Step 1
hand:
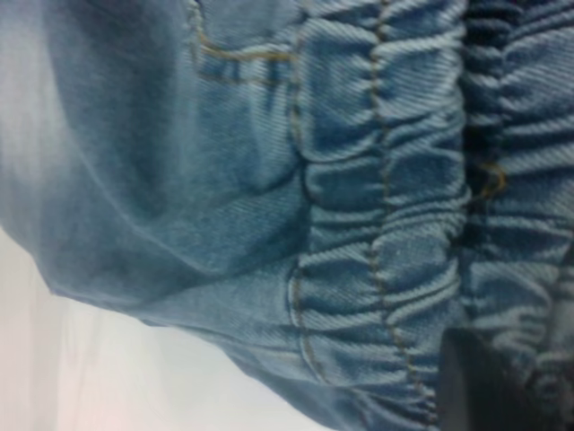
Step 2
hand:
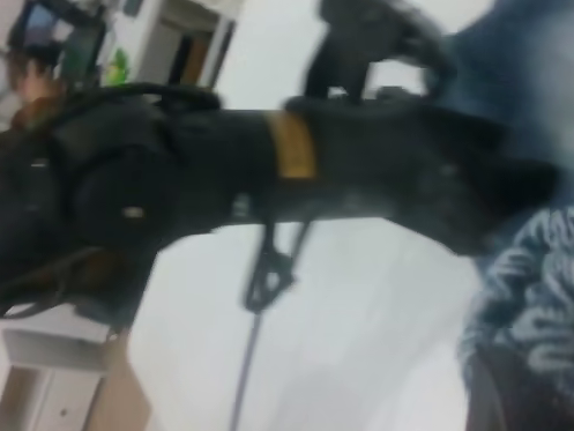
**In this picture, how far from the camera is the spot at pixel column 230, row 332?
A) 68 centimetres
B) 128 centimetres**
A

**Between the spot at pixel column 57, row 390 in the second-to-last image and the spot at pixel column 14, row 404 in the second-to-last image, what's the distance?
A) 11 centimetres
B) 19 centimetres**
A

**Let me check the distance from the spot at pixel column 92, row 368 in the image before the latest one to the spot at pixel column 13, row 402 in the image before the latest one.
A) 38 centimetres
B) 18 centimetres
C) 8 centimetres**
B

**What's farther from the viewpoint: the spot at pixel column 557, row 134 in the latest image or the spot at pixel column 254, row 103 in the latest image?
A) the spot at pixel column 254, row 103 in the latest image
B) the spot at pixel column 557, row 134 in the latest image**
A

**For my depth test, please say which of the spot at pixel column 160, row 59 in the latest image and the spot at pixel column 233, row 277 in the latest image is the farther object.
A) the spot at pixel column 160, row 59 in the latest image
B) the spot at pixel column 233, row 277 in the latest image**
A

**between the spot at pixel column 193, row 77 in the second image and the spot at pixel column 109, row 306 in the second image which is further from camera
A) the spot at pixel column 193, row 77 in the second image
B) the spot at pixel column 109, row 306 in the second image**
A

